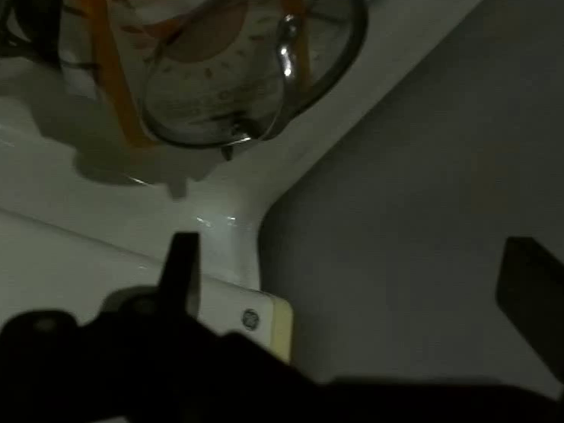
camera distance the surface at (408, 241) minus the surface at (223, 70): 110 mm
depth to the surface at (463, 337): 405 mm
the surface at (408, 241) / the surface at (511, 4) distance: 189 mm
